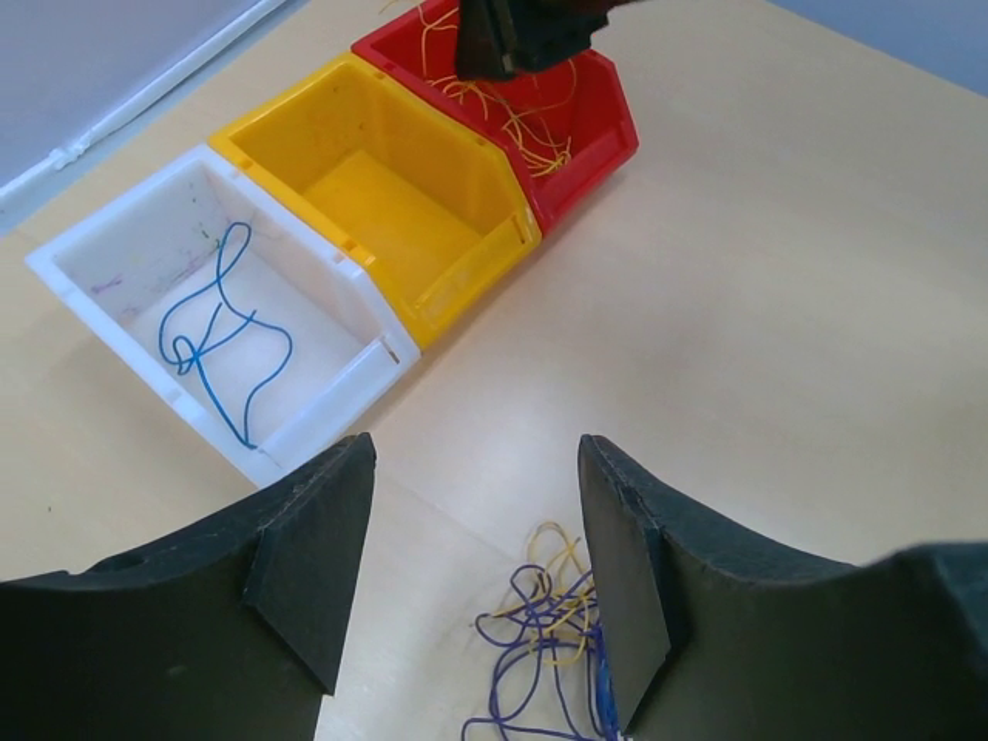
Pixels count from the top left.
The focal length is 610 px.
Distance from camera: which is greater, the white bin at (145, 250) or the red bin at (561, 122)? red bin
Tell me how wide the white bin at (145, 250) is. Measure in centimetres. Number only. 11.7
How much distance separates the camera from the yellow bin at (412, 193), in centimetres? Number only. 45.2
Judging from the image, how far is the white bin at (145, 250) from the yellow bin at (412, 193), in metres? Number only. 0.185
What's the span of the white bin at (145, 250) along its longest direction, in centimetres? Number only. 18.4
